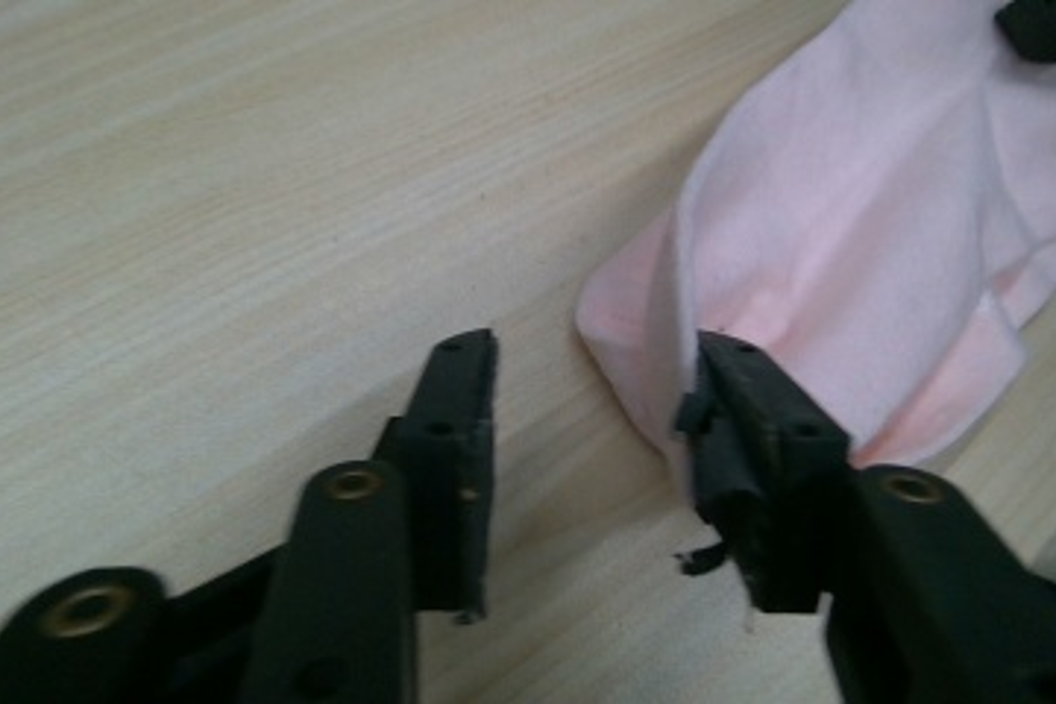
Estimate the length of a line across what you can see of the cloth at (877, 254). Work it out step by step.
Real size ≈ 7.8 cm
Endpoints: (723, 124), (1017, 372)
Size in the image = √((1017 − 723)² + (372 − 124)²) = 385 px
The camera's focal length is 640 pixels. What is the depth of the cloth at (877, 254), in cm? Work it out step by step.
Distance from the camera = focal length × real size ÷ size in the image = 640 × 7.8 ÷ 385 = 13.0 cm
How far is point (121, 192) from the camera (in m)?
0.133
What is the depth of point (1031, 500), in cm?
14.0
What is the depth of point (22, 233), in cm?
12.6
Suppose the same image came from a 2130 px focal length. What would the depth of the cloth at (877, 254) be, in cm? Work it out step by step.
Distance from the camera = focal length × real size ÷ size in the image = 2130 × 7.8 ÷ 385 = 43.2 cm
